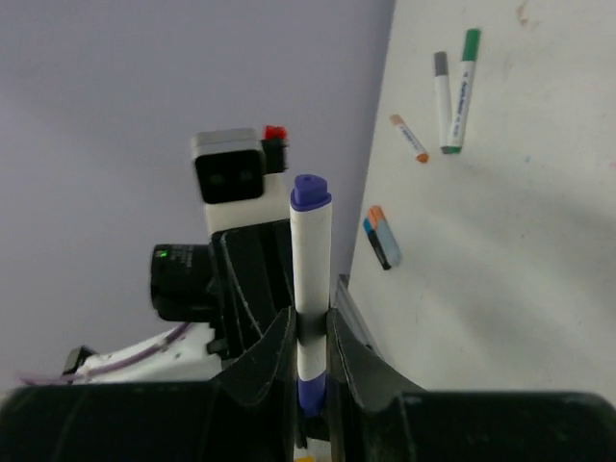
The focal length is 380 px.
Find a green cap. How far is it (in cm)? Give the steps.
Pixel: (474, 34)
Endpoints: (469, 61), (474, 28)
Size in pixels = √((474 − 469)² + (61 − 28)²) = 33 px
True size ≈ 3.1 cm
Distance from the camera = focal length × true size ÷ size in pixels = 380 × 3.1 ÷ 33 = 35.7 cm
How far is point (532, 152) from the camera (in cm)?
30.6
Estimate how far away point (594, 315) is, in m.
0.25
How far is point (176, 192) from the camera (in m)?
0.66
